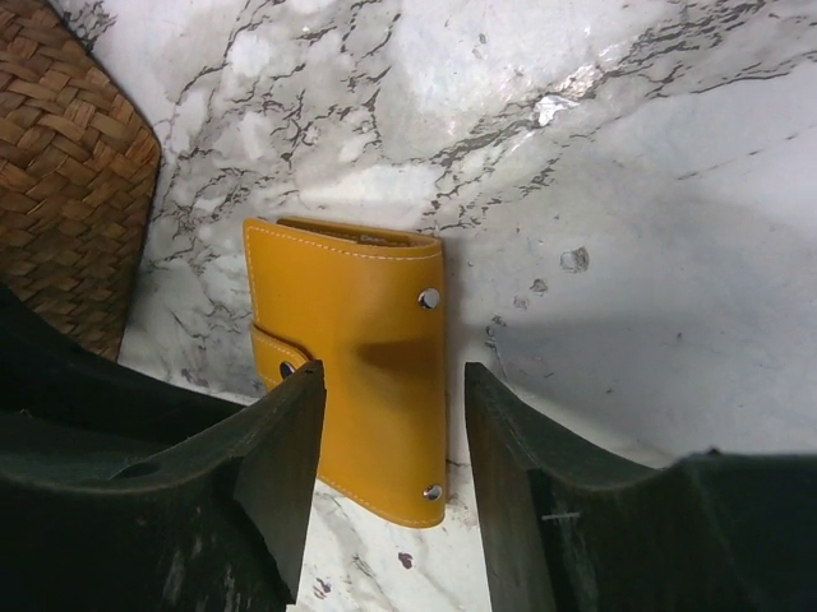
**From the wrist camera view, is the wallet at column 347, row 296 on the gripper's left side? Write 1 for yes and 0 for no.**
1

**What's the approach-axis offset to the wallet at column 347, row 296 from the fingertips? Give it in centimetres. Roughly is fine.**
2 centimetres

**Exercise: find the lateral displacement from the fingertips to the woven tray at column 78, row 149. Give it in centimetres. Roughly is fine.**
left by 12 centimetres

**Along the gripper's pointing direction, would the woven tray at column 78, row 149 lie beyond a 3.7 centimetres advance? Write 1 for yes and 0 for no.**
1

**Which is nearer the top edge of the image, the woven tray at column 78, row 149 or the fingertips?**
the woven tray at column 78, row 149

